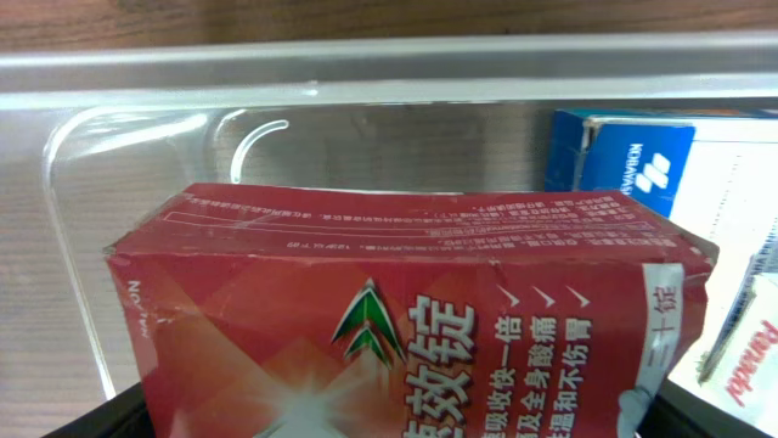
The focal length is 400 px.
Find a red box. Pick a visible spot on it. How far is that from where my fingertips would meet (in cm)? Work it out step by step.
Where the fingertips would meet: at (388, 359), depth ≈ 9.5 cm
Red box: at (344, 314), depth ≈ 5.6 cm
Ahead = object depth - fingertip depth = 5.6 - 9.5 = -3.9 cm
Right of the fingertips ≈ -0.6 cm
Down from the fingertips ≈ -2.0 cm
Distance = √(ahead² + right² + down²) = √((-3.9)² + (-0.6)² + (-2.0)²) = 4.4 cm
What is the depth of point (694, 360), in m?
0.13
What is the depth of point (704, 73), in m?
0.13
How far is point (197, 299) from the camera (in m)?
0.06
